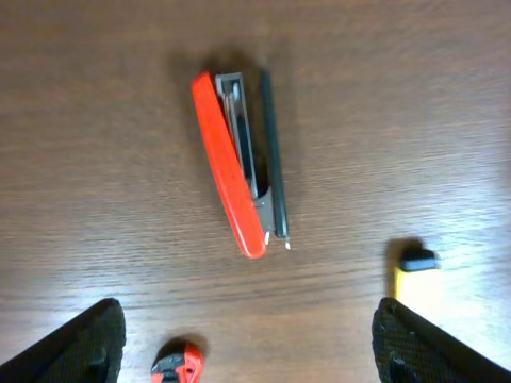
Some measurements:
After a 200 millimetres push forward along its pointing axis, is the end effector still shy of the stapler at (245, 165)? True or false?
False.
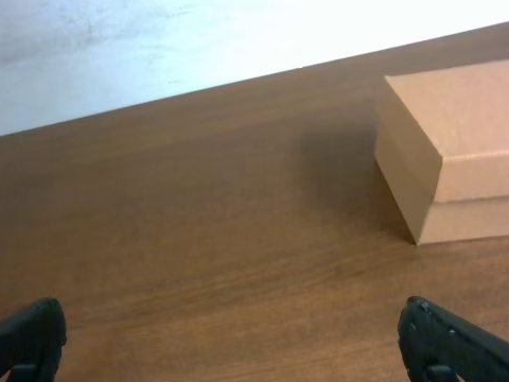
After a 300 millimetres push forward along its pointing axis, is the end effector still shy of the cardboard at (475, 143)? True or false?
False.
